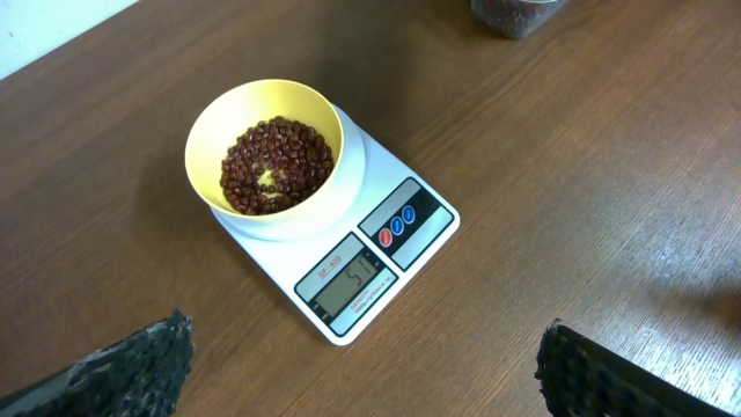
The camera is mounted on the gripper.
Not the length, the width: how wide is the yellow bowl? Use mm. No need to be exact. 119 mm.
